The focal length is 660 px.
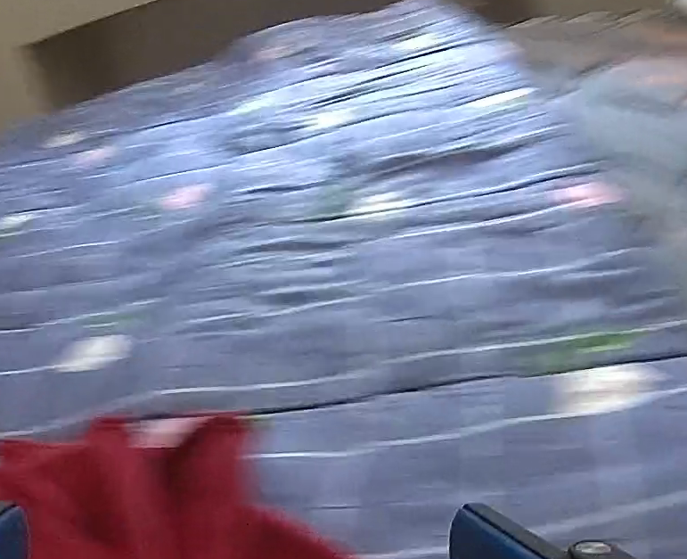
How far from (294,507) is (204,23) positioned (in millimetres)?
1898

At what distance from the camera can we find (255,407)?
0.373 metres

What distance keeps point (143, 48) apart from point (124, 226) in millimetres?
1534

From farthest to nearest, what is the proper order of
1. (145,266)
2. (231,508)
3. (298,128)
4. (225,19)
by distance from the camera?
(225,19)
(298,128)
(145,266)
(231,508)

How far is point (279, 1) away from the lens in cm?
191.2

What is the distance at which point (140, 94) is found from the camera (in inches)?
44.33

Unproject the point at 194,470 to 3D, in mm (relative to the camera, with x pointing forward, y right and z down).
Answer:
(287, -67, 87)

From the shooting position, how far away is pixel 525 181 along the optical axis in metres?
0.532

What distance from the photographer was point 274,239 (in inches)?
21.08

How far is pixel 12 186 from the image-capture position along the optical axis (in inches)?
34.50

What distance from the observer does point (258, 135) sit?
77.9cm

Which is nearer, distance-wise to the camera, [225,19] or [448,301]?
[448,301]

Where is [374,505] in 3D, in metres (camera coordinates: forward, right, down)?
(0.299, 0.017, 0.106)

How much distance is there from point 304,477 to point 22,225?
0.583 metres

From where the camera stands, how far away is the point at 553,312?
1.283 feet

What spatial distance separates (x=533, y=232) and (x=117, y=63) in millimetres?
1895

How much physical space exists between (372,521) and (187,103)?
84.9 centimetres

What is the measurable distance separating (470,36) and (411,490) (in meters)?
0.771

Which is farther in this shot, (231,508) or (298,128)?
(298,128)

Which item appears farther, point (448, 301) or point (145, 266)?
point (145, 266)

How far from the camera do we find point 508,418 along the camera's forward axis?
1.079 ft

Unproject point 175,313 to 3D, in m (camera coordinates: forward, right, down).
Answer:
(0.480, -0.125, 0.024)

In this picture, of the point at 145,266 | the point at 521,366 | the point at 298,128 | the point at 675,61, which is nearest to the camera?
the point at 521,366
